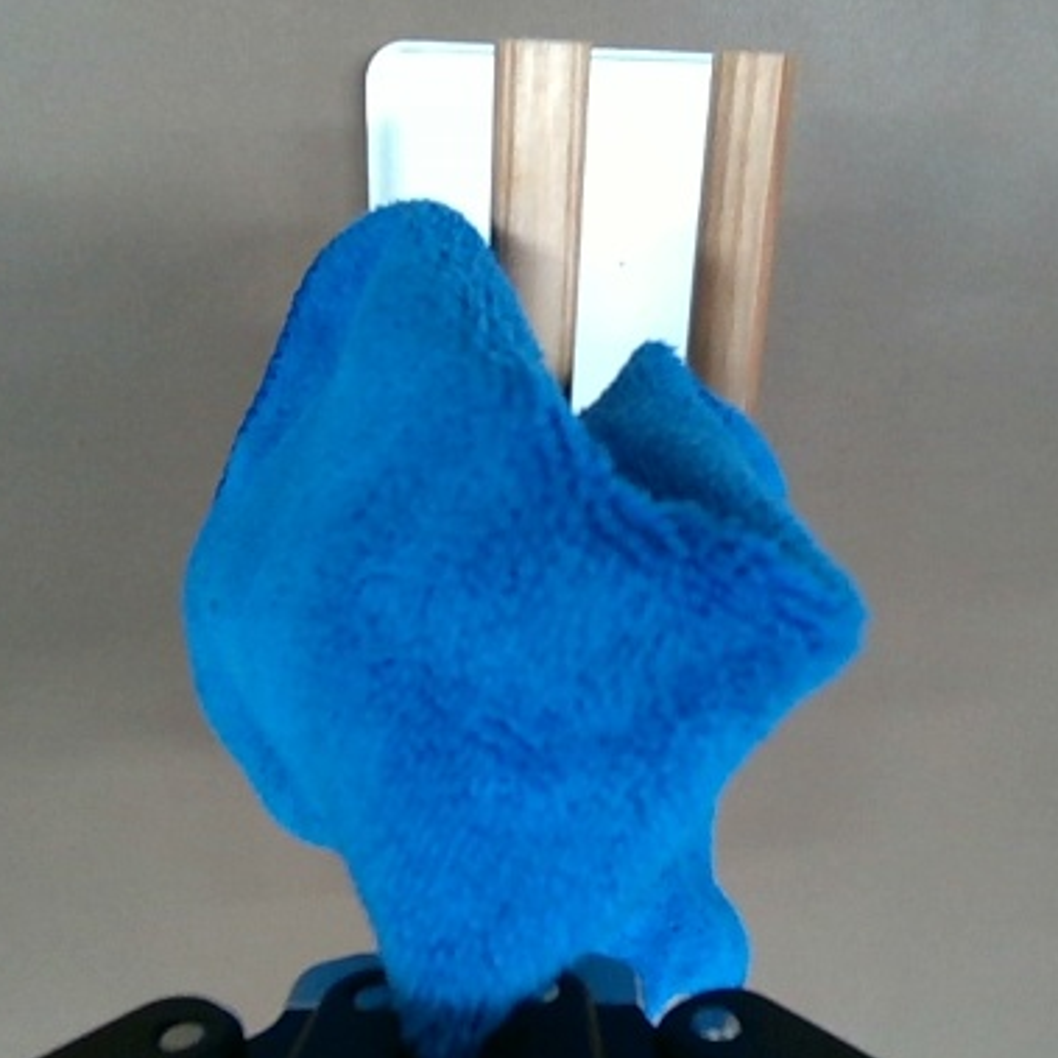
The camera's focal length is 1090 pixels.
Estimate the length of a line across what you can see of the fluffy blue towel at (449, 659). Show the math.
Physical size ≈ 8.0 cm
Endpoints: (248, 775), (778, 470)
Size in pixels = √((778 − 248)² + (775 − 470)²) = 611 px
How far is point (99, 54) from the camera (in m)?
0.277
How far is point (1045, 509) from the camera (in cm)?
35.3
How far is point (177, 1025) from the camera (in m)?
0.110
